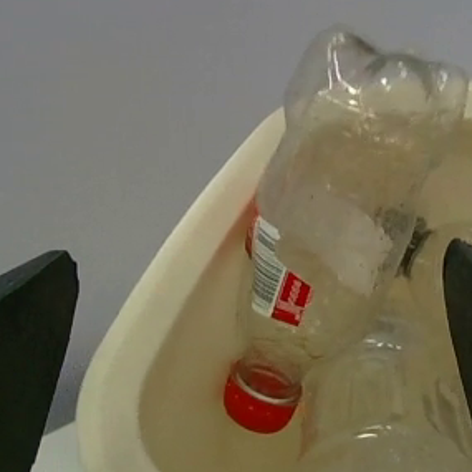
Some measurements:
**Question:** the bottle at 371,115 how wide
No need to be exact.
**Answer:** around 0.06 m

